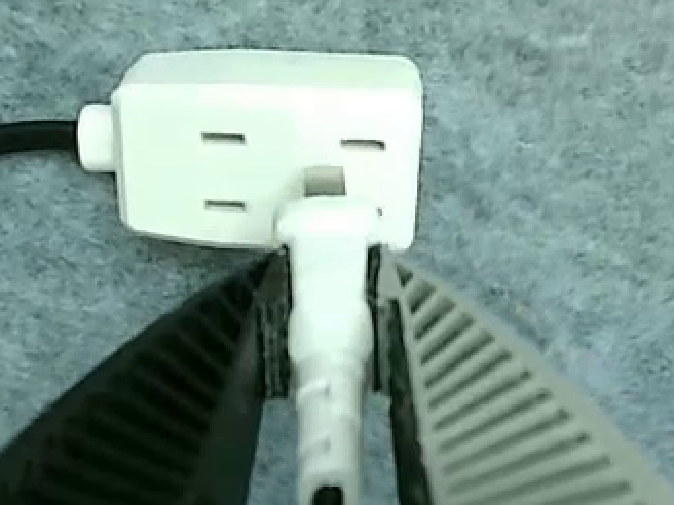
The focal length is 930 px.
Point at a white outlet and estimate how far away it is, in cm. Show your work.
Location: (208, 138)
Opposite edges: (249, 247), (251, 52)
Size in the image = √((251 - 249)² + (247 - 52)²) = 195 px
Physical size ≈ 3.2 cm
Depth = focal length · physical size / size in the image = 930 · 3.2 / 195 = 15.3 cm
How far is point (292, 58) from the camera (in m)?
0.15
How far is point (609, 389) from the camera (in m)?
0.20
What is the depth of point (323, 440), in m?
0.12
